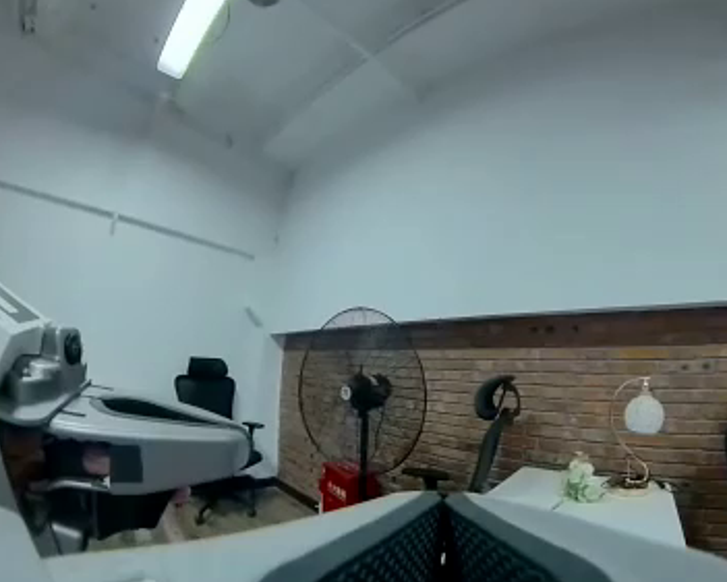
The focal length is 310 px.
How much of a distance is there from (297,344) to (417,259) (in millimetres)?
1512

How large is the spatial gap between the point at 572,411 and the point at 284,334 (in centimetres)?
236.9

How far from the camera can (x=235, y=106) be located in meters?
2.587

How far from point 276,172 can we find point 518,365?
9.643 ft

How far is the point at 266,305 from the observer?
3010 mm

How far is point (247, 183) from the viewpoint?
3029mm

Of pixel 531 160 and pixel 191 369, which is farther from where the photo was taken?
pixel 191 369

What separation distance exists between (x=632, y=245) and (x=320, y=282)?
2011 mm

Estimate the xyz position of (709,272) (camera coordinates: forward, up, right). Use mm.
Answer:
(677, 122, 1161)

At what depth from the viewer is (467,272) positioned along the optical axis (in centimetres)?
146.7

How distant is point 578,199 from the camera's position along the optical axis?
111.9cm

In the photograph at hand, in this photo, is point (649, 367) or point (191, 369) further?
point (191, 369)

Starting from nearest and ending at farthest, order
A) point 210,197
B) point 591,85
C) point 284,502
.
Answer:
point 591,85
point 284,502
point 210,197

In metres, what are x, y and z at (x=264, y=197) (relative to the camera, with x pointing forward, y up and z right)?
(3.128, 0.902, -0.974)

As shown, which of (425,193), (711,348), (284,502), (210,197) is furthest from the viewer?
(210,197)

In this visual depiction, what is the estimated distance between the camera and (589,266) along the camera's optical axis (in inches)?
40.49

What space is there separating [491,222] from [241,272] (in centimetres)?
227.4

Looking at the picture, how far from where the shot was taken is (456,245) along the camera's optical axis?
155.3 centimetres

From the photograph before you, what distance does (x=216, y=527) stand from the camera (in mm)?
1798

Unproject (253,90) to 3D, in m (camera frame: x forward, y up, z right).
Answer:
(2.412, 1.593, -0.930)

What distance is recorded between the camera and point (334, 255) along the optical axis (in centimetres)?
236.1

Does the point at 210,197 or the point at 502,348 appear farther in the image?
the point at 210,197

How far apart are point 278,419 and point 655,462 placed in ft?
9.400
